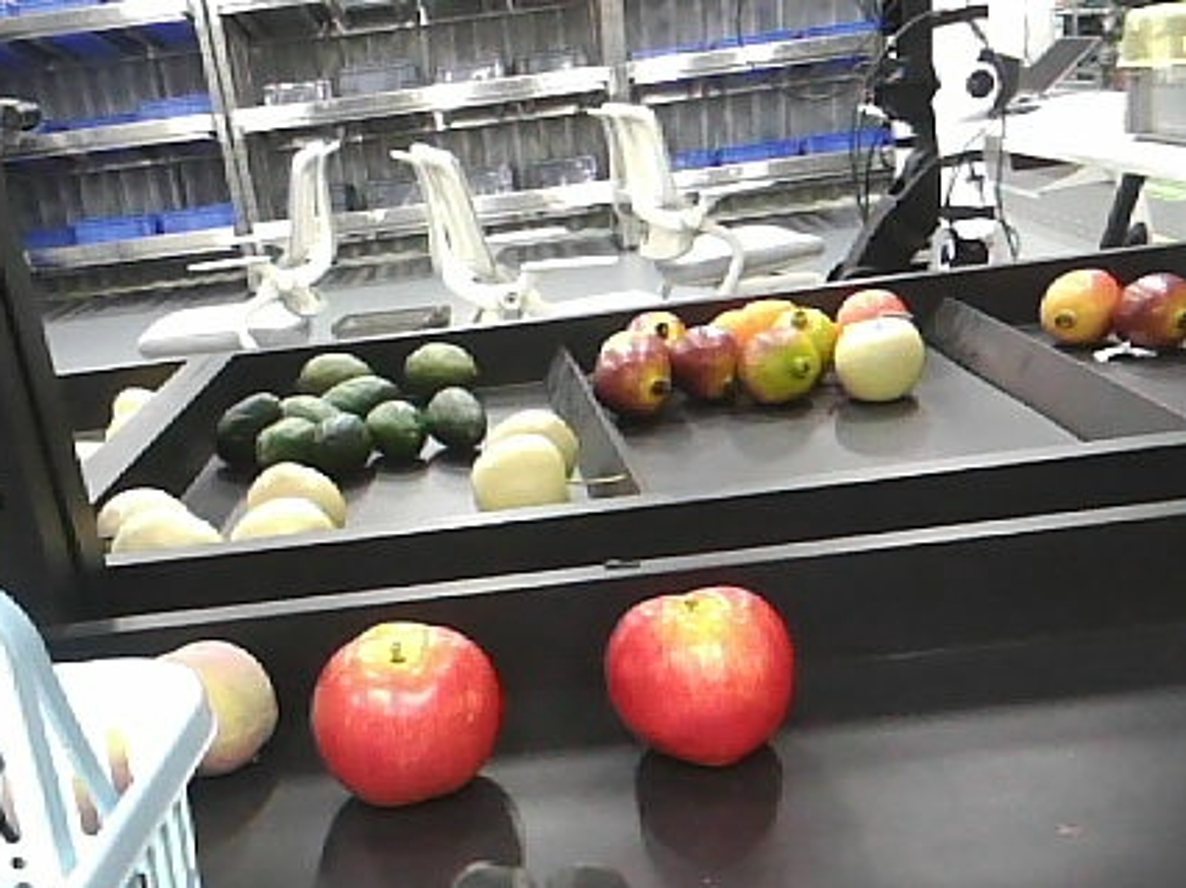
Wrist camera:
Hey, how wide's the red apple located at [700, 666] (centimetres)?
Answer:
Roughly 9.6 cm.
